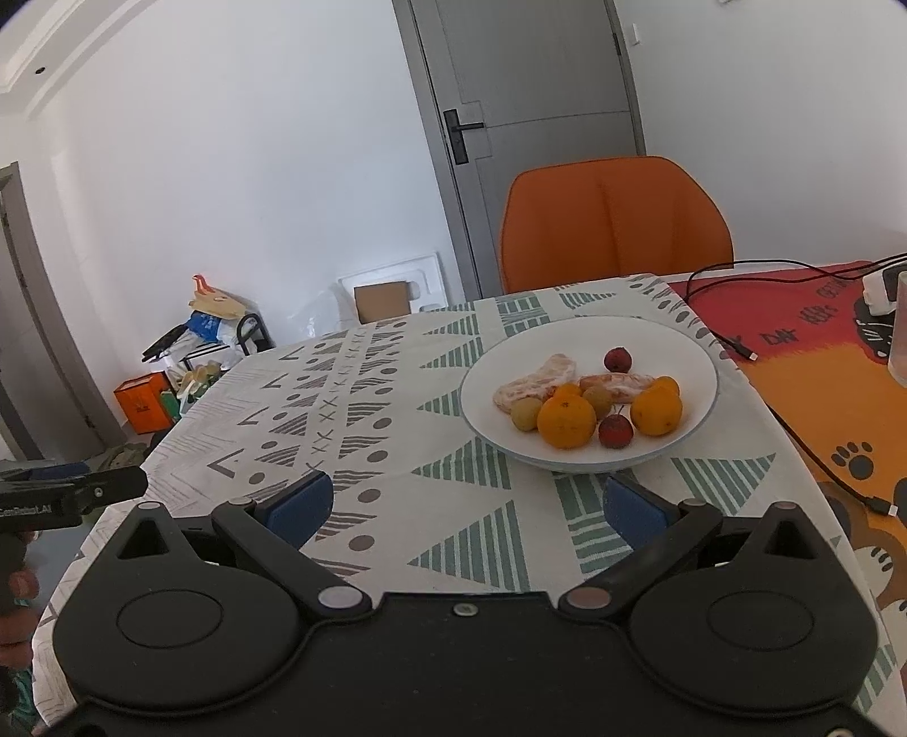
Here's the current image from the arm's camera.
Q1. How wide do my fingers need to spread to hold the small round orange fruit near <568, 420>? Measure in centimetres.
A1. 4.2

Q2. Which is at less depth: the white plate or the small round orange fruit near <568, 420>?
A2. small round orange fruit

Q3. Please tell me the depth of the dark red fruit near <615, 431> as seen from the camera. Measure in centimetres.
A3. 28.1

